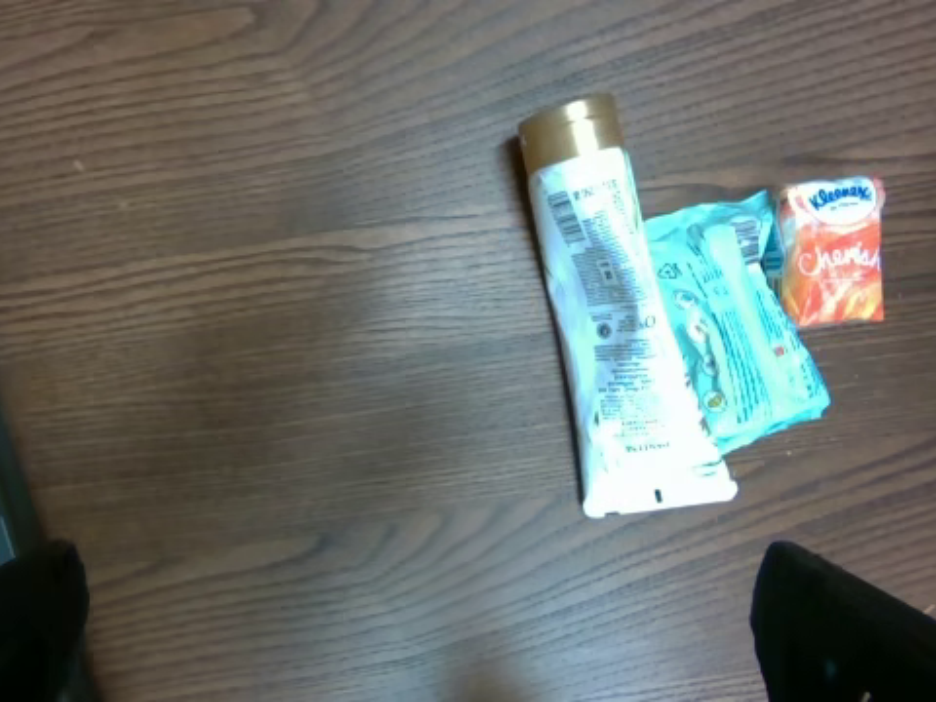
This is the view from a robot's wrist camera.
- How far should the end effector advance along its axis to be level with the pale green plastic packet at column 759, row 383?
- Approximately 20.8 cm
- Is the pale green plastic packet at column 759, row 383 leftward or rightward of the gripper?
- Right
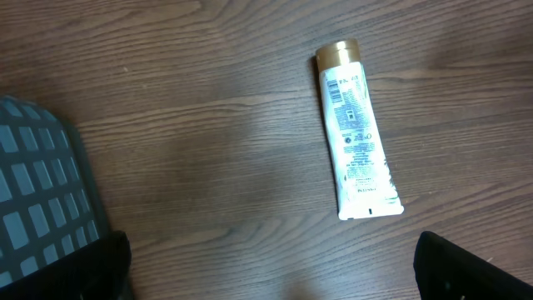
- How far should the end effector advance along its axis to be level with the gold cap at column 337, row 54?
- Approximately 23.9 cm
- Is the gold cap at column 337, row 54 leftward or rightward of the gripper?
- Right
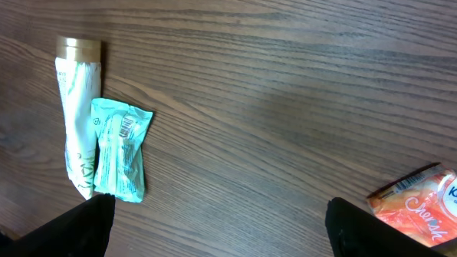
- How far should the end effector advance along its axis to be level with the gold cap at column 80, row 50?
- Approximately 21.6 cm
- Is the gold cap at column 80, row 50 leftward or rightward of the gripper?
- Left
